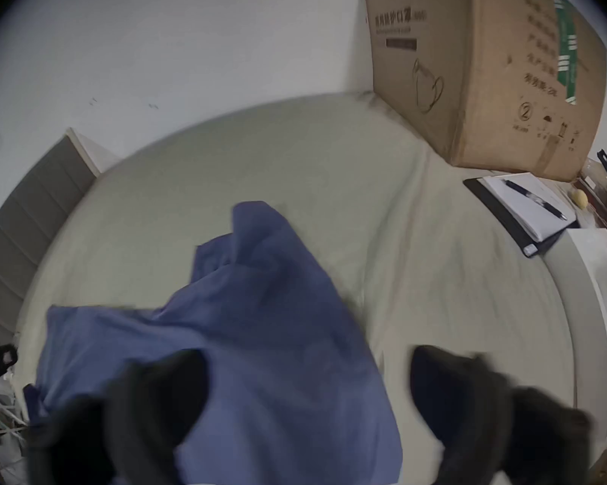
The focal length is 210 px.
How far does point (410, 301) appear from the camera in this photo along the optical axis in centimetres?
18.5

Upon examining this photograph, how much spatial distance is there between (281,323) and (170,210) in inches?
12.21

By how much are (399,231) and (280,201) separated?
6.56 inches

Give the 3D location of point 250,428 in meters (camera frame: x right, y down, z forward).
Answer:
(-0.045, 0.154, 0.130)

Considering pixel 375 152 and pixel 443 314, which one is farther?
pixel 375 152

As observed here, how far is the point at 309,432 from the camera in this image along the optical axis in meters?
0.12

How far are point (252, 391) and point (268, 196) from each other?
256 millimetres

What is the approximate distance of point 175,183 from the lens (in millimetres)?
417

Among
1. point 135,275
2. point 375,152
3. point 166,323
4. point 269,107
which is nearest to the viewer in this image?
point 166,323

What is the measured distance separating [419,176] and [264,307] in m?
0.30

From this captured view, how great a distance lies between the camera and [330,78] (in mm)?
678

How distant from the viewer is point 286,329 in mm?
182

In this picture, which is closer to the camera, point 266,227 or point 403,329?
point 403,329

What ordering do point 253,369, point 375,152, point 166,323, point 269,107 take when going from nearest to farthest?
point 253,369
point 166,323
point 375,152
point 269,107

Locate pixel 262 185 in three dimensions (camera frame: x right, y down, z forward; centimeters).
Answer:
(-6.6, -9.3, 33.9)

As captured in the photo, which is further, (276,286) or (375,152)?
(375,152)

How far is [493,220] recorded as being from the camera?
0.744 ft

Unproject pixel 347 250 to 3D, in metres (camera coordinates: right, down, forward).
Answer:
(0.049, 0.008, 0.234)

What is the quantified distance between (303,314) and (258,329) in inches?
1.72

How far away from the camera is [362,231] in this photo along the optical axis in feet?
0.81

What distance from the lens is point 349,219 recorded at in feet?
0.86

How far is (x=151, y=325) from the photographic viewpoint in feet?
0.69

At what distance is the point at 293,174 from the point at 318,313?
0.24 meters
